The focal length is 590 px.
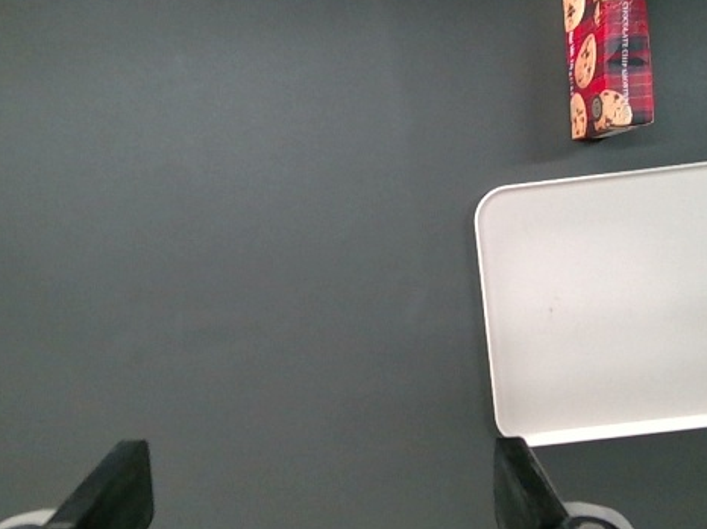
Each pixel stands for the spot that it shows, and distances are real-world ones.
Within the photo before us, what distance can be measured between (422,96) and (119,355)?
404 millimetres

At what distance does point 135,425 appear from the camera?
61.7 centimetres

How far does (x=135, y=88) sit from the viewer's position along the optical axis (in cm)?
57.9

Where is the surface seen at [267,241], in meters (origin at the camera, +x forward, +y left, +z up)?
(0.590, 0.086, 0.023)

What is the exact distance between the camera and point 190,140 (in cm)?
58.2

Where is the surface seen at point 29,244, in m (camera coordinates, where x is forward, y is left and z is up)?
(0.601, 0.330, 0.020)

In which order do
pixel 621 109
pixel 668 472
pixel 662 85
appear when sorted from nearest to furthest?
pixel 621 109 < pixel 662 85 < pixel 668 472

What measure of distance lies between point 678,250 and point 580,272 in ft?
0.323

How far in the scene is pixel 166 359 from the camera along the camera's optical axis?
1.994 feet

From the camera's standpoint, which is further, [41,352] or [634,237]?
[41,352]

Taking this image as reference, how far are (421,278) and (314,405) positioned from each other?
0.170 meters

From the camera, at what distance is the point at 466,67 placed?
1.845 ft

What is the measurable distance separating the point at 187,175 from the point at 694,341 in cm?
53.2

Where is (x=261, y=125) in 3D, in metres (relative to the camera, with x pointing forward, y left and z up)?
(0.577, 0.090, 0.138)

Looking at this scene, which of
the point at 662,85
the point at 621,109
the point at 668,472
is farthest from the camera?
the point at 668,472

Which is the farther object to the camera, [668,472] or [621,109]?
[668,472]

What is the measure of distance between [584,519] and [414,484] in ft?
1.754

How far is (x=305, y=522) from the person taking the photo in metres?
0.620

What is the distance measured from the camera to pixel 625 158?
1.856 feet

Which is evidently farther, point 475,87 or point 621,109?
point 475,87

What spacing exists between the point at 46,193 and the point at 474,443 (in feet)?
1.650

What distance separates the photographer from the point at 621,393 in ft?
1.931

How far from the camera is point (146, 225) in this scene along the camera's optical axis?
0.593 metres
